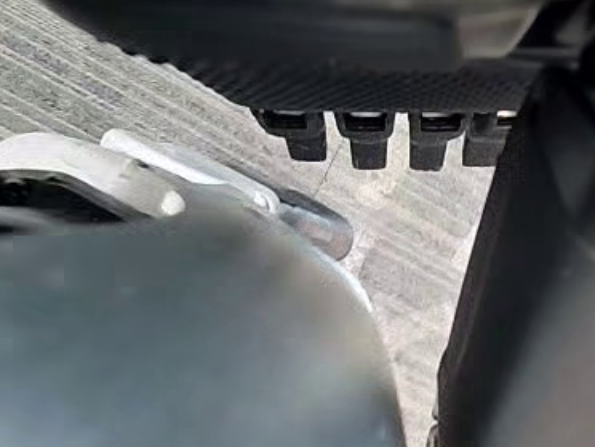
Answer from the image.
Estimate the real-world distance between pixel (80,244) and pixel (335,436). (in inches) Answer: 2.1 inches
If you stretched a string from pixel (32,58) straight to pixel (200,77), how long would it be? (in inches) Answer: 26.2 inches
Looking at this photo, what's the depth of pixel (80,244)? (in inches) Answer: 3.5 inches
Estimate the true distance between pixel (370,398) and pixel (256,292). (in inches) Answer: 1.2 inches
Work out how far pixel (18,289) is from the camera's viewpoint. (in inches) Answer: 3.1 inches
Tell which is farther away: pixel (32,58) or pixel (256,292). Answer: Pixel (32,58)
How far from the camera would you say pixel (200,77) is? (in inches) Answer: 2.8 inches
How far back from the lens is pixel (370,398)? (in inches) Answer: 3.3 inches
